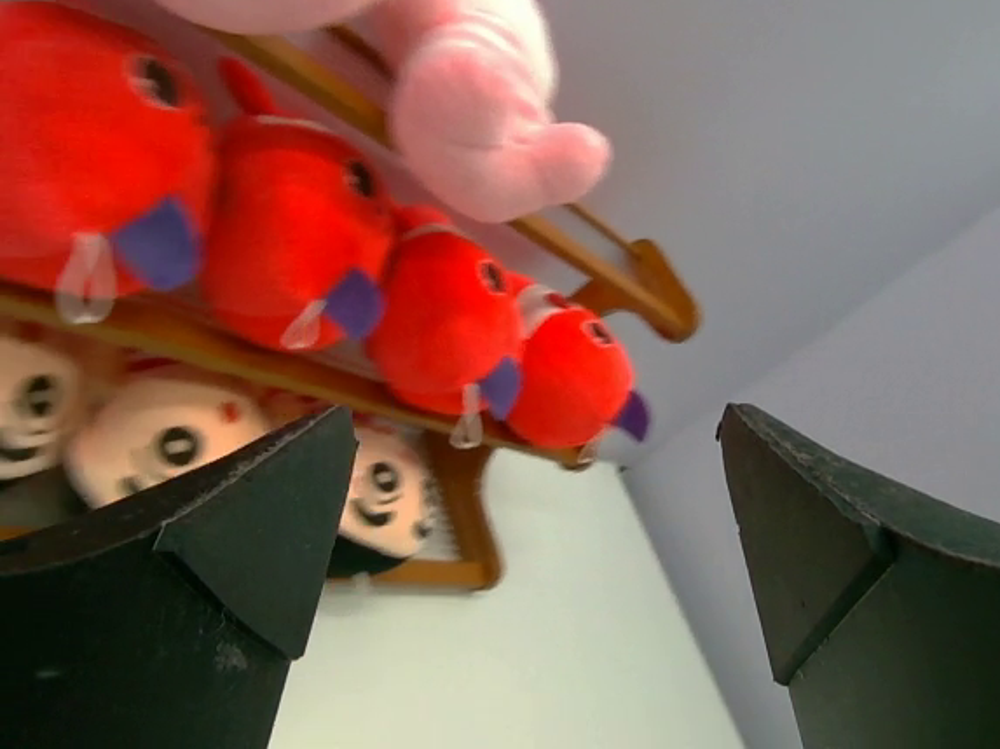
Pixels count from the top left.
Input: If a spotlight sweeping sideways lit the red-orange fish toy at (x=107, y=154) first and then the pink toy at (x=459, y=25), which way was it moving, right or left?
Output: right
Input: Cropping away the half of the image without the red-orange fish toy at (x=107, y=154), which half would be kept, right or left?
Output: left
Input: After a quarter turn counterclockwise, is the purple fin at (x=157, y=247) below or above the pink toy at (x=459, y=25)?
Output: below
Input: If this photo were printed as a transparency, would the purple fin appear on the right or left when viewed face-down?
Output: right
